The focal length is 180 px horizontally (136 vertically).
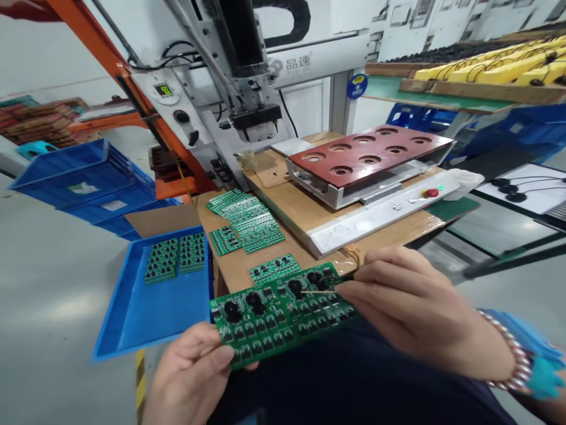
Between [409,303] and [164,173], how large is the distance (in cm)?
117.5

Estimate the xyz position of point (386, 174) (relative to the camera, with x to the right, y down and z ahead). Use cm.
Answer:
(26.4, -12.8, 46.5)

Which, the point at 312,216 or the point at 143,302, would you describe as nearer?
the point at 312,216

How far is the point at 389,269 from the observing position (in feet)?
0.437

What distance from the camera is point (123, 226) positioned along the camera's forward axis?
1.130 meters

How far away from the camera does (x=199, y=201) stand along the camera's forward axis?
2.490ft

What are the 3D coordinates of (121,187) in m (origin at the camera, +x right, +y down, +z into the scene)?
(-0.821, -0.170, 0.947)

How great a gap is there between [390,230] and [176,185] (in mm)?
1029

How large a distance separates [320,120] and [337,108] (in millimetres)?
155

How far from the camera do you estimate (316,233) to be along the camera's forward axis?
414mm

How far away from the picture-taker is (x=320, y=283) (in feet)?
0.603

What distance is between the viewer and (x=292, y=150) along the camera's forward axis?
0.677 m

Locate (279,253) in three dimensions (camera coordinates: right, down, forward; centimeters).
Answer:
(-1.1, 15.5, 53.0)

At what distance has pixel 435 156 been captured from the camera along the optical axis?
0.486m

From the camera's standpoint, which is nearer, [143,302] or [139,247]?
[143,302]

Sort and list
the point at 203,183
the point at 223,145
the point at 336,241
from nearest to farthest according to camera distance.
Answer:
the point at 336,241 → the point at 223,145 → the point at 203,183

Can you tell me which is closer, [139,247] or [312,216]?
[312,216]

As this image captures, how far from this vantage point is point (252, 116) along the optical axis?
405 mm

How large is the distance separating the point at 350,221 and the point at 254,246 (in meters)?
0.297

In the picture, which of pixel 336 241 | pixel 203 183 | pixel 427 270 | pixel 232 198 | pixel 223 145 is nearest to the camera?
pixel 427 270

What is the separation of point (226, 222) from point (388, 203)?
531mm

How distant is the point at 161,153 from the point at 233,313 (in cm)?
125.1

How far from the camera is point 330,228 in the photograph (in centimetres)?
42.1
